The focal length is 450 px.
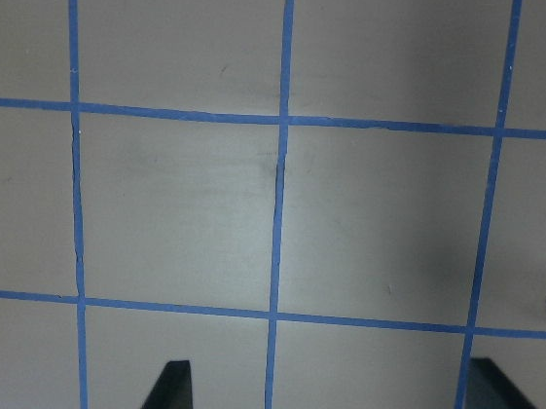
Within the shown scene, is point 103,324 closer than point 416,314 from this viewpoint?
No

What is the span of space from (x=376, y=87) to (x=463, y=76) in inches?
3.77

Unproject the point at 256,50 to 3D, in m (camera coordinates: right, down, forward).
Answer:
(-0.018, -0.171, 0.500)

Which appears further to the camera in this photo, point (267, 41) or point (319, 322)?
point (319, 322)

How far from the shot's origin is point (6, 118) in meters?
0.54

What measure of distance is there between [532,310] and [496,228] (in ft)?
0.37

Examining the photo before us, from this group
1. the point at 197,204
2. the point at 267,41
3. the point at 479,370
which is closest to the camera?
the point at 479,370

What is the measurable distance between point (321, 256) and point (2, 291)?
1.329 ft

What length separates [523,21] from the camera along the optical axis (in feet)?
1.54

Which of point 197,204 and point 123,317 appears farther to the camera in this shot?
point 123,317

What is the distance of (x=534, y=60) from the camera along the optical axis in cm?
47.6

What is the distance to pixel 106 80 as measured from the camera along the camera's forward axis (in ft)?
1.71

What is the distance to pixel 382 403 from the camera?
0.57 m

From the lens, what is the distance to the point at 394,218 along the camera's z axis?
20.53 inches

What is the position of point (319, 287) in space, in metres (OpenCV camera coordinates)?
(0.057, 0.101, 0.545)

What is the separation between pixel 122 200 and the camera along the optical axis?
546 millimetres

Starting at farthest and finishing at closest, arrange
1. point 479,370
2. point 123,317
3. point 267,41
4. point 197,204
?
point 123,317, point 197,204, point 267,41, point 479,370

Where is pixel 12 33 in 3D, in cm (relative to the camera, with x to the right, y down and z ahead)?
(-29.5, -19.3, 52.0)

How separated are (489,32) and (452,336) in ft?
1.16

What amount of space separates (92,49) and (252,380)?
44.0 centimetres

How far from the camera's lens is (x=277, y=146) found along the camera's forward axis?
1.699ft

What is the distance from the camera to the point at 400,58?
0.49 metres

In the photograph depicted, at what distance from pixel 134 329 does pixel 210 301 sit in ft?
0.35
